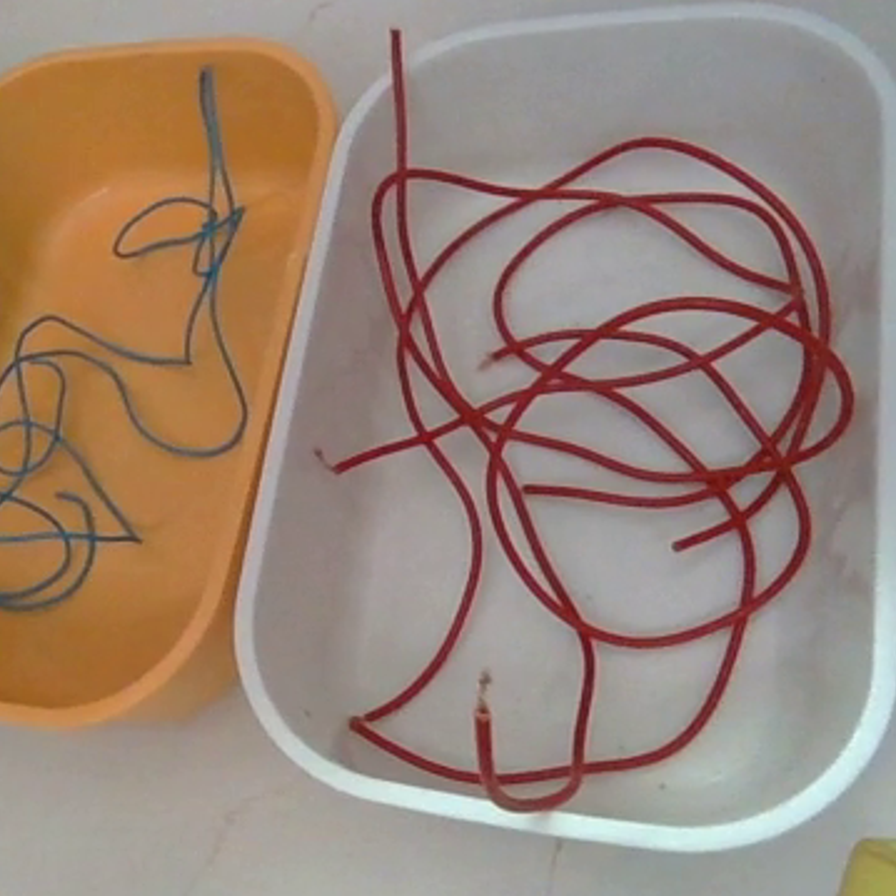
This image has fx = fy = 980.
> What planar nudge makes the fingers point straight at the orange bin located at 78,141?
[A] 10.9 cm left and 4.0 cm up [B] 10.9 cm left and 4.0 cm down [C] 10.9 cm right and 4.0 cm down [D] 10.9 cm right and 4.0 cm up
A
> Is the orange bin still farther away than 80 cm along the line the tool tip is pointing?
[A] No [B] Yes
A
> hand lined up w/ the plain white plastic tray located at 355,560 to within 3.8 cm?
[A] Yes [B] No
B
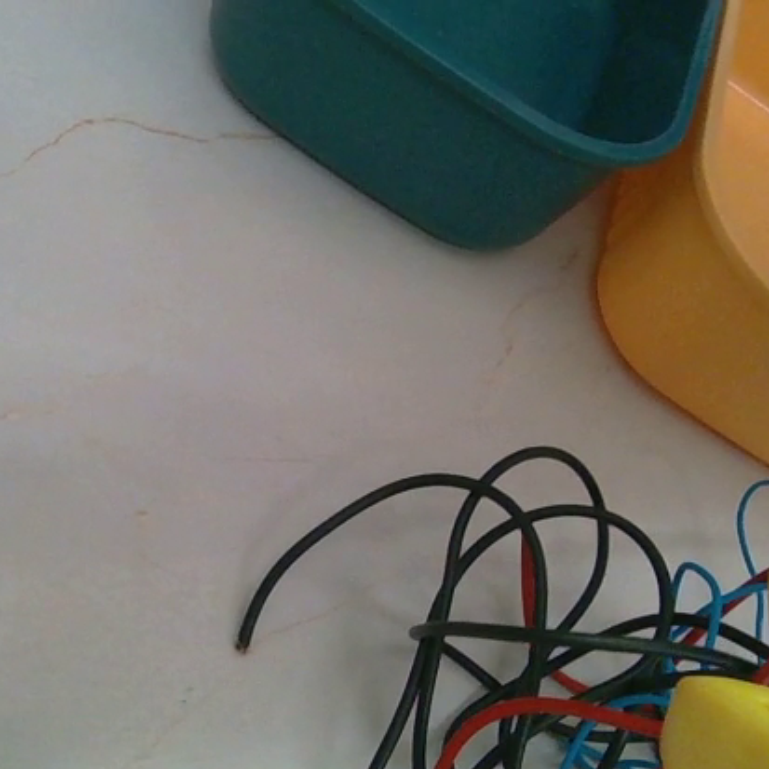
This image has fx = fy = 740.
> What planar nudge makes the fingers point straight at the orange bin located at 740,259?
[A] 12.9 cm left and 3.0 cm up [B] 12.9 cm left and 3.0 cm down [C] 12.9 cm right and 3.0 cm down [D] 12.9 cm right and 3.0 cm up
D
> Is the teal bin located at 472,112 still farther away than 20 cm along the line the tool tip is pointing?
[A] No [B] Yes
A
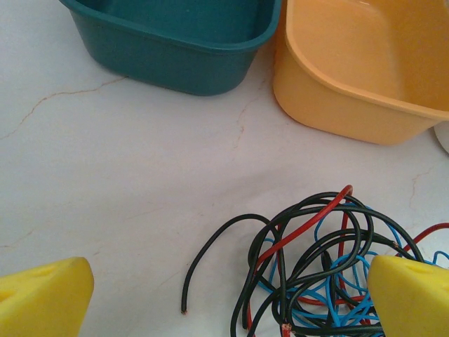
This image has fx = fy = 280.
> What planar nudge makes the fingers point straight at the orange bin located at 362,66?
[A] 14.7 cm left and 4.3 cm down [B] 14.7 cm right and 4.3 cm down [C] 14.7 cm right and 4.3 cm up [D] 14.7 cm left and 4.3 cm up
C
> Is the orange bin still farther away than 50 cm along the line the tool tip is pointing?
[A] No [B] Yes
A
